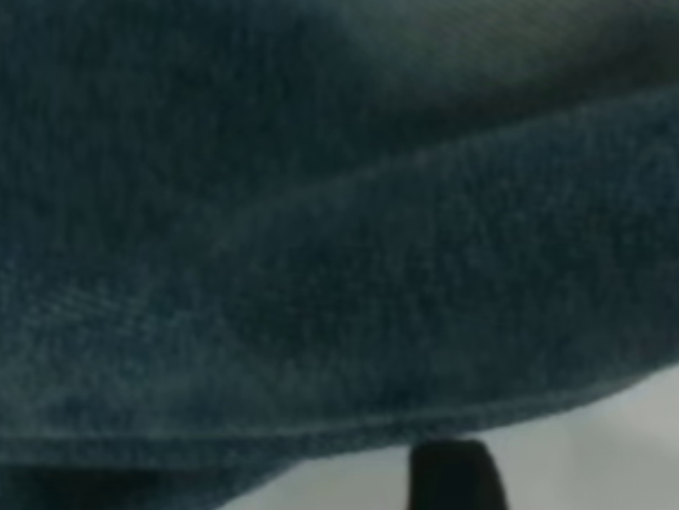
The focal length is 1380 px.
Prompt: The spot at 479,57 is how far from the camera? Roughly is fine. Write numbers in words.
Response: fifteen centimetres

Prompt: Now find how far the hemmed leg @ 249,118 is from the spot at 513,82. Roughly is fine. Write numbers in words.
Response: three centimetres

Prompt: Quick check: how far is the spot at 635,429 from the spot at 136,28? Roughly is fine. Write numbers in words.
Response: seven centimetres

